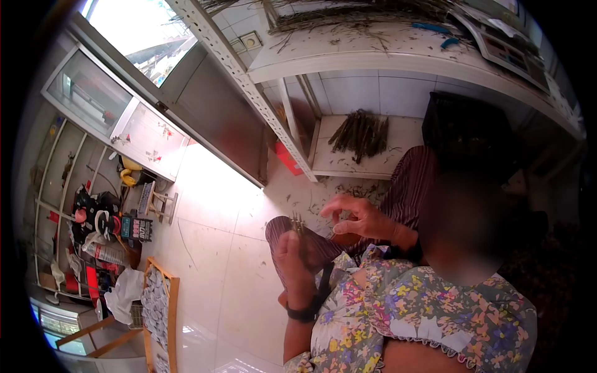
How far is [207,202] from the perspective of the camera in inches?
58.78

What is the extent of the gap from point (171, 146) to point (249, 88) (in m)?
1.870

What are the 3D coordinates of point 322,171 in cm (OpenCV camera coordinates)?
(10.6, -14.3, 104.7)

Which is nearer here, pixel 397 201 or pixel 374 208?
pixel 374 208

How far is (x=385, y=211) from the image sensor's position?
541 millimetres

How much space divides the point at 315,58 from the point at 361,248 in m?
0.507

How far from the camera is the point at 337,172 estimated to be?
102.0 cm

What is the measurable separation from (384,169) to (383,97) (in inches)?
16.74

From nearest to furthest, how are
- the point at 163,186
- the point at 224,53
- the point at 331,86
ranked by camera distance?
the point at 224,53 → the point at 331,86 → the point at 163,186

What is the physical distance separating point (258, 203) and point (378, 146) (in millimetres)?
864

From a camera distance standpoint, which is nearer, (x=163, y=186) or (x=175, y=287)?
(x=175, y=287)

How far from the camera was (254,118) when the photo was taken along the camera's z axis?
4.291 feet

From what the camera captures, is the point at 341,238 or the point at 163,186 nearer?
the point at 341,238

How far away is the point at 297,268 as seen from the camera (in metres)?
0.347

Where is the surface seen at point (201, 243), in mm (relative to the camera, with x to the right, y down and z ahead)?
(-835, 381, 1379)

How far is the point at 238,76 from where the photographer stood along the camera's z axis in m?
0.464

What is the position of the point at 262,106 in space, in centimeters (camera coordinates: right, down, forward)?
(-14.0, -31.2, 59.2)

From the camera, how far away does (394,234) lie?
31.7cm

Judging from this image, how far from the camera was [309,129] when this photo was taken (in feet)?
3.914

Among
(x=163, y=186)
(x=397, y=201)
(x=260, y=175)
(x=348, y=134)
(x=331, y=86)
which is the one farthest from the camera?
(x=163, y=186)

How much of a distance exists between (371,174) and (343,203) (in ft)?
2.311

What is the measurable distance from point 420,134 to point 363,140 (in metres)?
0.369

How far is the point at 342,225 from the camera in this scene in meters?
0.339
